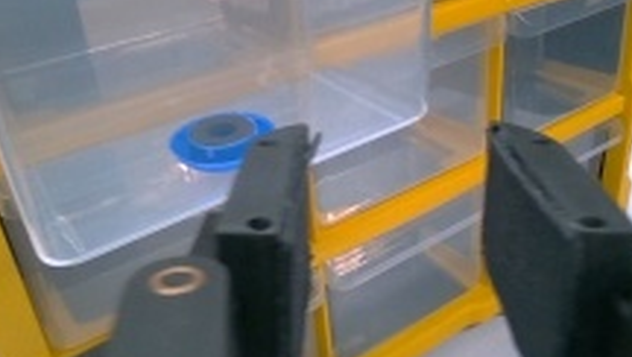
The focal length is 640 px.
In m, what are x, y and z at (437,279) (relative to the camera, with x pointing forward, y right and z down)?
(0.353, 0.068, 0.055)

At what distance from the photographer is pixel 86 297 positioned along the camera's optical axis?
0.22 meters

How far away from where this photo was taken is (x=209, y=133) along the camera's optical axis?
0.15m

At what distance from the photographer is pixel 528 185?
0.09 metres

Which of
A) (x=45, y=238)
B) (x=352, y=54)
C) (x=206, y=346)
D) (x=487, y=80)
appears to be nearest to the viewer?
(x=206, y=346)

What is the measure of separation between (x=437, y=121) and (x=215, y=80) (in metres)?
0.17

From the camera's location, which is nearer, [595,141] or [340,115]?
[340,115]

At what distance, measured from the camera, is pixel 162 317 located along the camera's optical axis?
64 millimetres

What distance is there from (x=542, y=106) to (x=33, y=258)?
26.2cm

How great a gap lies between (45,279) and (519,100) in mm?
238

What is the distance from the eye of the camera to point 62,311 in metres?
0.22

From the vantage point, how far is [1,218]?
0.19 meters

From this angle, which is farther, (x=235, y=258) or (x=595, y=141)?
(x=595, y=141)

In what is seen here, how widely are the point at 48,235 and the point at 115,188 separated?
0.68 inches

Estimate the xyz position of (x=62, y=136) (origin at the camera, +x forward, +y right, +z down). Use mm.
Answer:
(136, -54, -9)

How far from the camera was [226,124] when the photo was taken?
0.16 metres

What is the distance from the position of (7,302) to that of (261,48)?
4.77 inches

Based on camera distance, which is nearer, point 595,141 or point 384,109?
point 384,109

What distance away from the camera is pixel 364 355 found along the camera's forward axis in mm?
343

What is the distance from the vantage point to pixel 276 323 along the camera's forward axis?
78mm

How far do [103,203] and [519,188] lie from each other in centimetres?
9.7

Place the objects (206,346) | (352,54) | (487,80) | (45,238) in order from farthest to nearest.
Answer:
(487,80)
(352,54)
(45,238)
(206,346)

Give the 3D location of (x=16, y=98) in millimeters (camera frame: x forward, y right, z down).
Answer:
(125, -59, -16)
